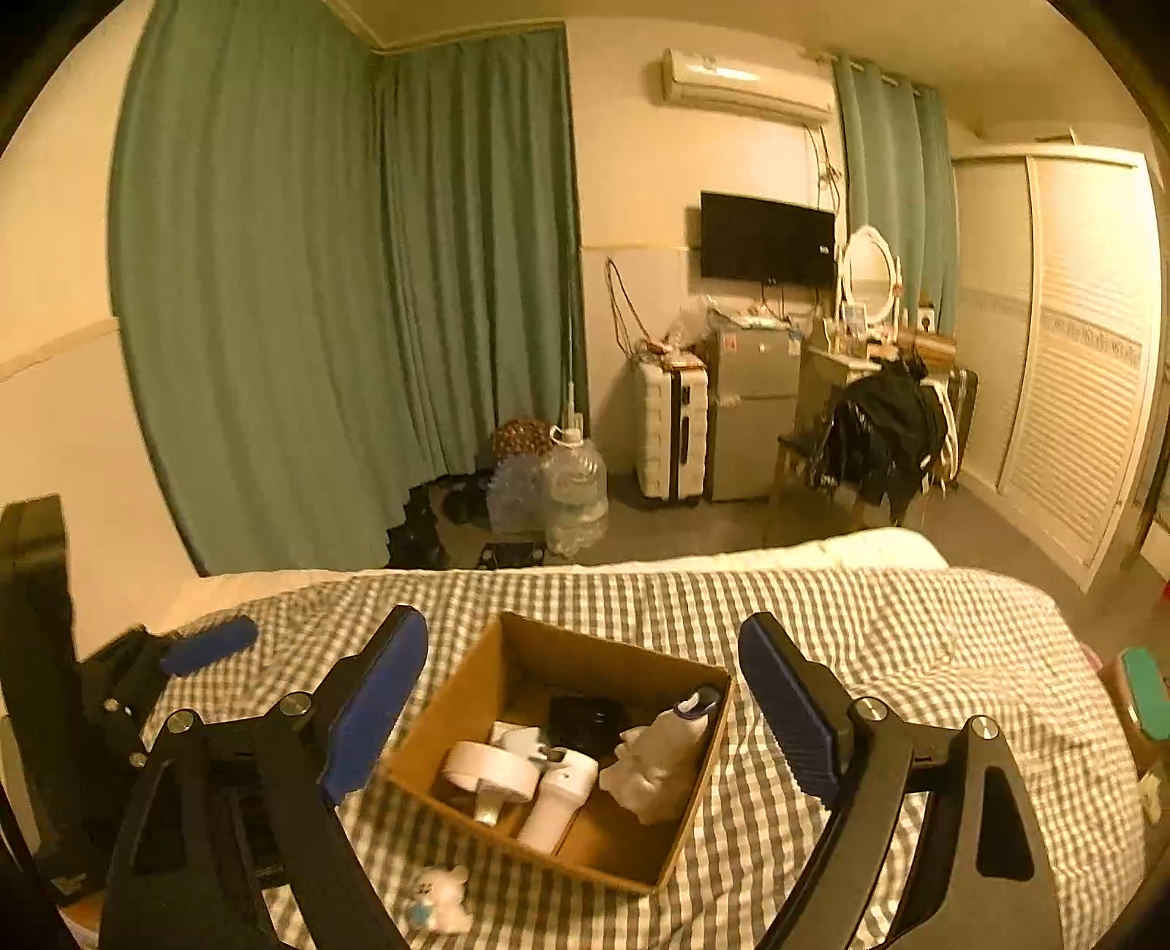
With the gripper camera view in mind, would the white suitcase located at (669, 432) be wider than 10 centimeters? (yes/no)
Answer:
yes
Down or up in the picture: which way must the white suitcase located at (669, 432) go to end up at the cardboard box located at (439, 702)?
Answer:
down
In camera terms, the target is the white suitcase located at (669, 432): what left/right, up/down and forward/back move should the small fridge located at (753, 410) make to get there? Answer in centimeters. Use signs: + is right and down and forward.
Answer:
(-36.9, 10.2, 0.6)
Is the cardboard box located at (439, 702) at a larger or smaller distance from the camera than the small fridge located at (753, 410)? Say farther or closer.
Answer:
closer
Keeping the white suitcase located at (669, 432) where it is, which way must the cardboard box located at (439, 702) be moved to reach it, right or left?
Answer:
right
